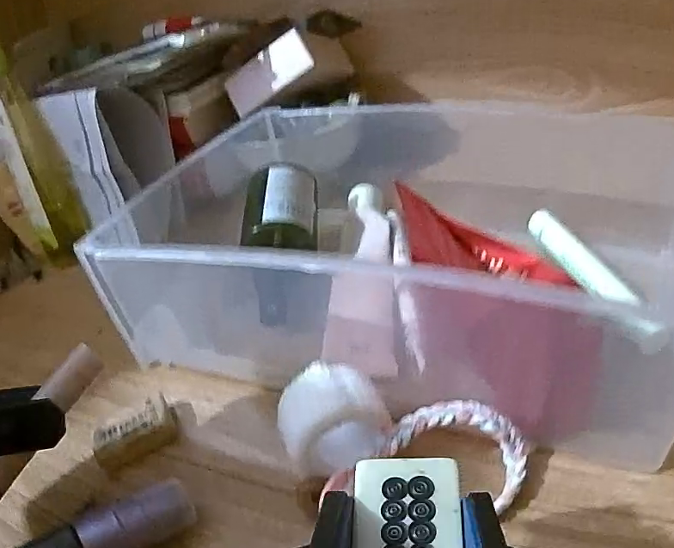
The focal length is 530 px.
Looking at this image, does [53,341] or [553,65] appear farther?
[553,65]

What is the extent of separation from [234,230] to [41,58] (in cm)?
32.7

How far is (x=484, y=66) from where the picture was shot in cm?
37.1

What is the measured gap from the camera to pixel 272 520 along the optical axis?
0.584 ft

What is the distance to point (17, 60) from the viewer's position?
15.97 inches

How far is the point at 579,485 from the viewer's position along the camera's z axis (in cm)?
16.0

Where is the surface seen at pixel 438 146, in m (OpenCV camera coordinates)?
(0.056, -0.074, 0.295)

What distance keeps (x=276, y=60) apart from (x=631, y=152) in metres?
0.24

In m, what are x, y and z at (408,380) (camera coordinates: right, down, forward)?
(0.026, 0.038, 0.187)

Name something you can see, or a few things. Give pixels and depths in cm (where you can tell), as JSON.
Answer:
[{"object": "pale stick", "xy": [588, 269], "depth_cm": 23.3}, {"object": "red packet", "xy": [480, 256], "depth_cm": 19.3}, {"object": "white roll", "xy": [330, 415], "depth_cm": 16.6}, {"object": "braided pink-white ring", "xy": [504, 435]}, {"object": "dark green bottle", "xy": [283, 209], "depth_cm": 27.7}, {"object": "pink tube", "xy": [364, 299], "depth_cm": 16.9}]

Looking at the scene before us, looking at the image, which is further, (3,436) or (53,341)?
(53,341)

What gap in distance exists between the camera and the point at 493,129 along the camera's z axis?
0.896 feet

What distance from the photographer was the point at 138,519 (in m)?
0.16

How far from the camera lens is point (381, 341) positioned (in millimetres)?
179

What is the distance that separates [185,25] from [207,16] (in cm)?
2.2

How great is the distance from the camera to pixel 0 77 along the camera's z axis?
32.9 cm

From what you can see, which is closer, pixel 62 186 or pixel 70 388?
pixel 70 388

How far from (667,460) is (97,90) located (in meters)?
0.38
